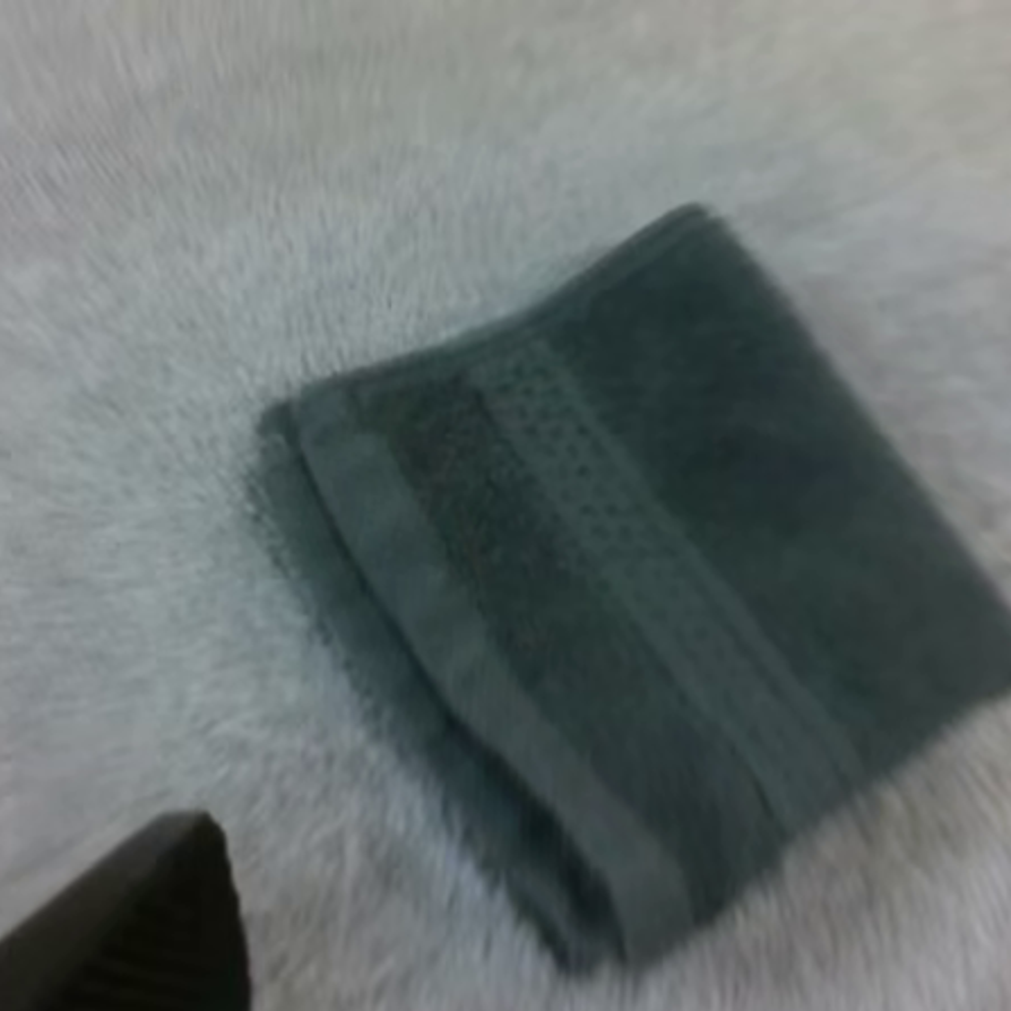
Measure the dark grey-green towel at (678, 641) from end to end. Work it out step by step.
True span ≈ 14.0 cm
Edges: (458, 339), (811, 823)
Apparent span = √((811 − 458)² + (823 − 339)²) = 599 px
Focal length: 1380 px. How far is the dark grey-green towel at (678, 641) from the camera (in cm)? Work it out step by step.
Distance from the camera = focal length × true span / apparent span = 1380 × 14.0 / 599 = 32.3 cm
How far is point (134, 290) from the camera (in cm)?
31.2
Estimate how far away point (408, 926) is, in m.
0.274
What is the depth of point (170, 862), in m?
0.086
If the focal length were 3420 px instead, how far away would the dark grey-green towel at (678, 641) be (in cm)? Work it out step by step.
Distance from the camera = focal length × true span / apparent span = 3420 × 14.0 / 599 = 79.9 cm
